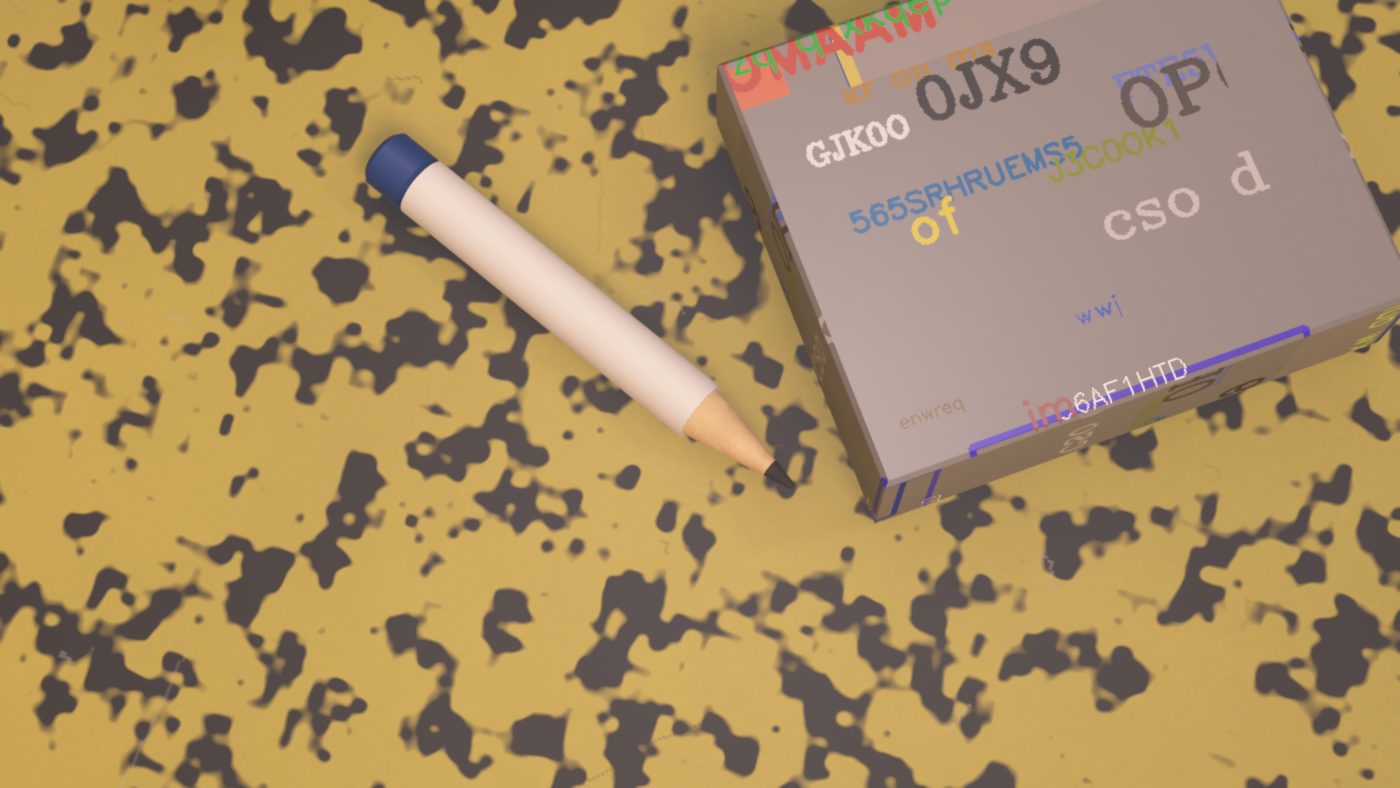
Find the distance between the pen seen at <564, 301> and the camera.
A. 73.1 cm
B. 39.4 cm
B
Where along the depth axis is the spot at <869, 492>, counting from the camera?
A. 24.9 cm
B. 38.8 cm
B
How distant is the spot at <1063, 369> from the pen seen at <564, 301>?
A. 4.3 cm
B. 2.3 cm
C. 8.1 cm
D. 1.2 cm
C
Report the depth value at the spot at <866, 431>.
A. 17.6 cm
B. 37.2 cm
B
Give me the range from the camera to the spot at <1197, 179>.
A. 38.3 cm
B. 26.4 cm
A
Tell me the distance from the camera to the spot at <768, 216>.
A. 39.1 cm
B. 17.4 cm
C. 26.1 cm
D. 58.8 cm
A
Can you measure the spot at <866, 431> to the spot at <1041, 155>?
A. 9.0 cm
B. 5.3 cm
B
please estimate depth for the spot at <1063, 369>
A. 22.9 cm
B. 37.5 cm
B
